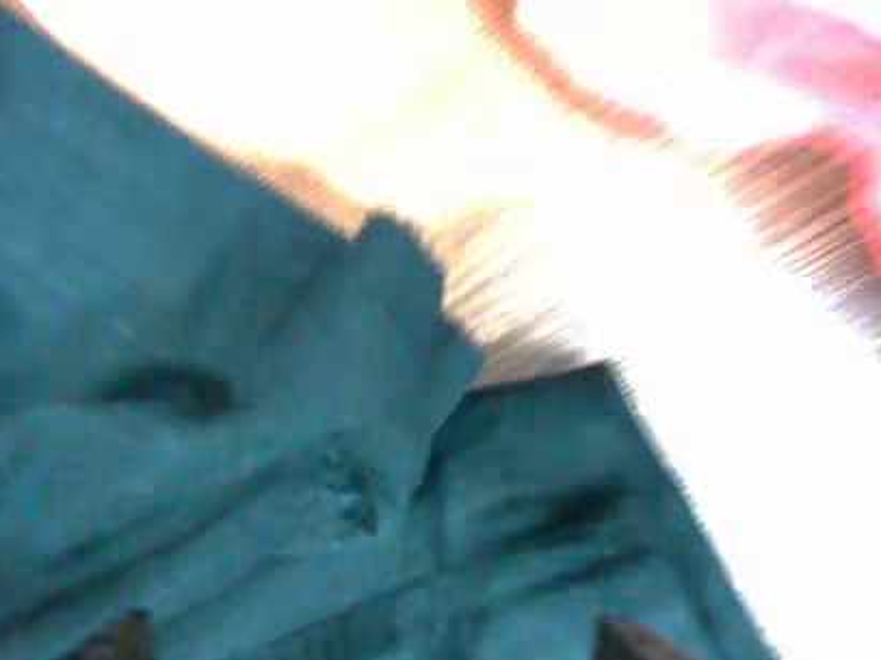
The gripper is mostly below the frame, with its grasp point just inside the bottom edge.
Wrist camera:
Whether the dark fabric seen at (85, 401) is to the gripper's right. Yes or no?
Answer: No.
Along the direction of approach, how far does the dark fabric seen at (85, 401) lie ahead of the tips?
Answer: 8.4 centimetres.
